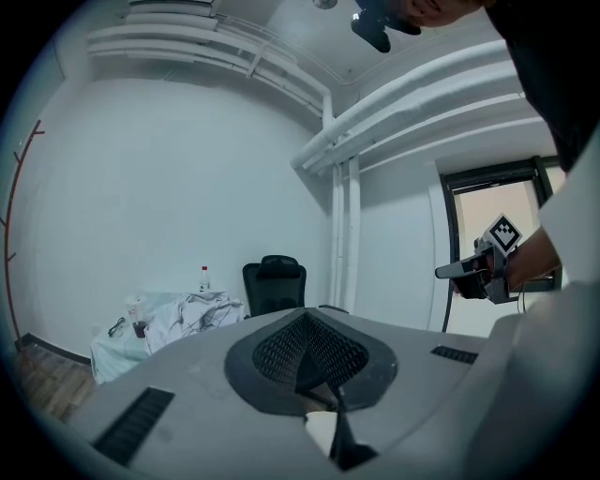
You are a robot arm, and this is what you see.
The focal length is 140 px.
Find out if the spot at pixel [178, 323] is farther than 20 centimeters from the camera Yep
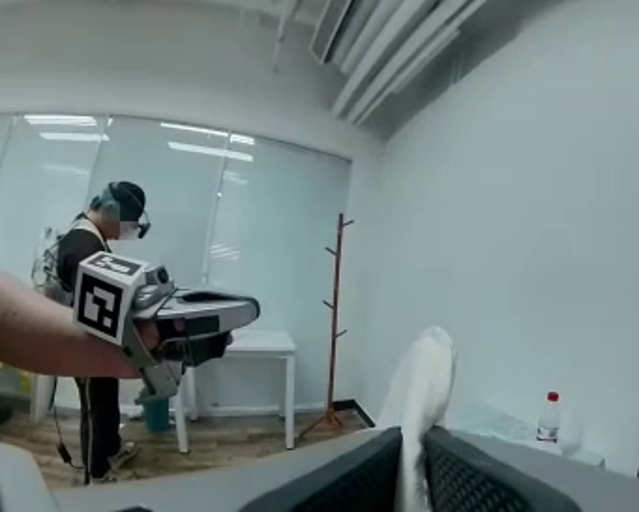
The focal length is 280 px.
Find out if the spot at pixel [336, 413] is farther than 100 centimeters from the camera Yep
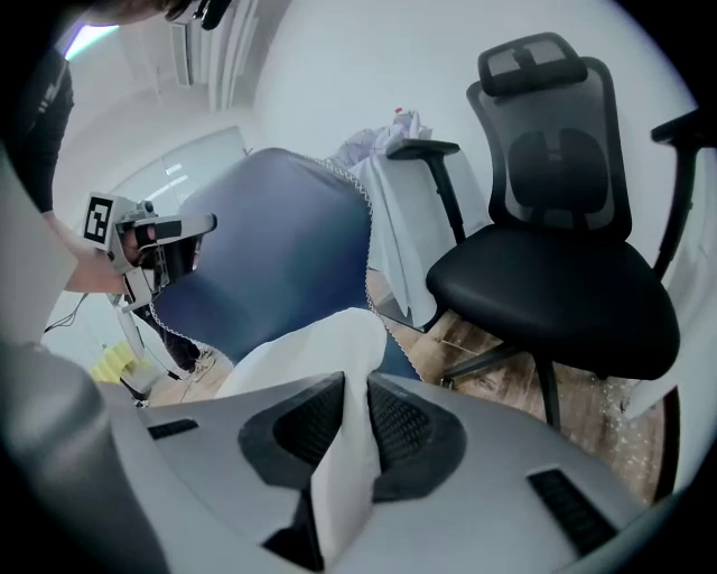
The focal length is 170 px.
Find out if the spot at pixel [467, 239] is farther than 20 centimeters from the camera Yep
